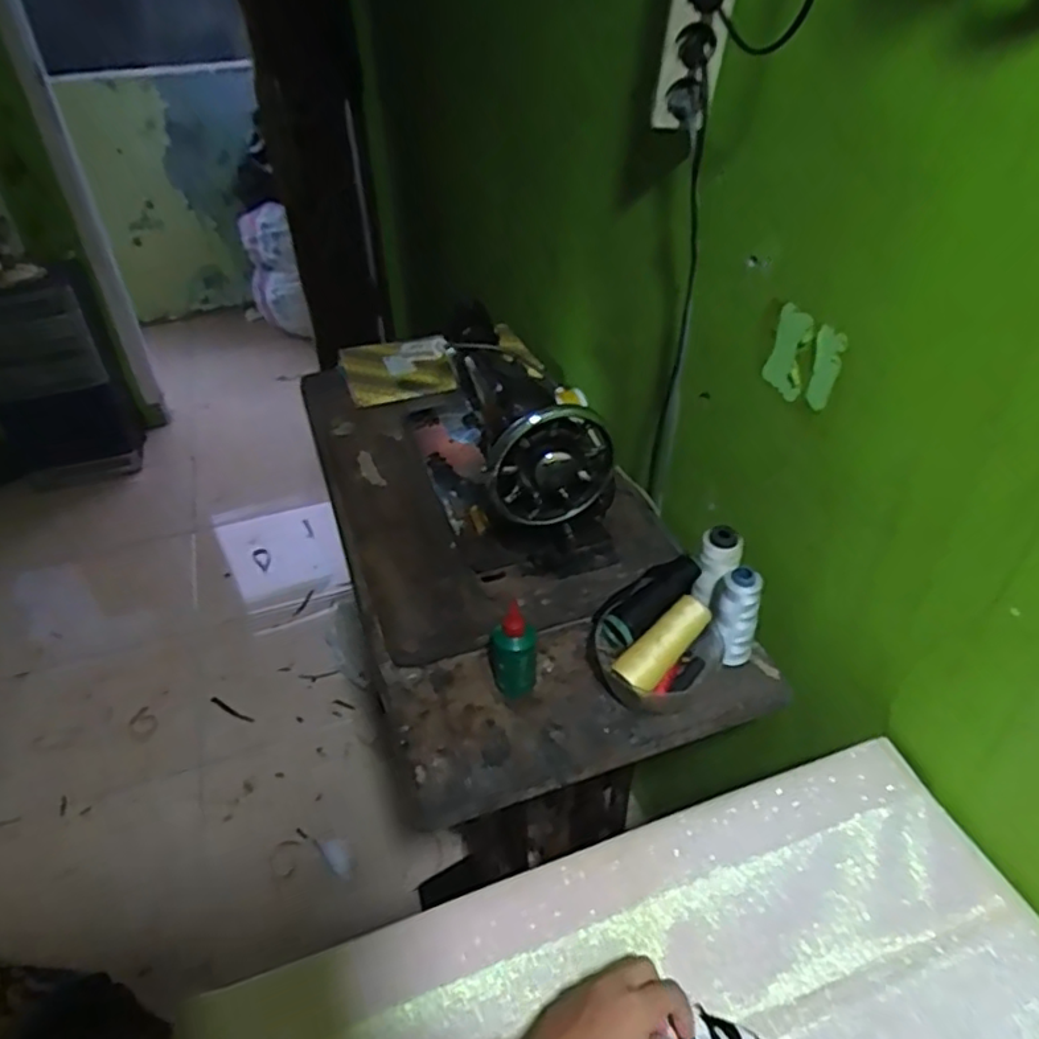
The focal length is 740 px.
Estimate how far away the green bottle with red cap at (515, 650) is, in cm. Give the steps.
Edge pixels: (513, 601), (516, 699)
Real span ≈ 9.7 cm
Span in pixels = √((516 - 513)² + (699 - 601)²) = 98 px
Depth = focal length · real span / span in pixels = 740 · 9.7 / 98 = 73.2 cm
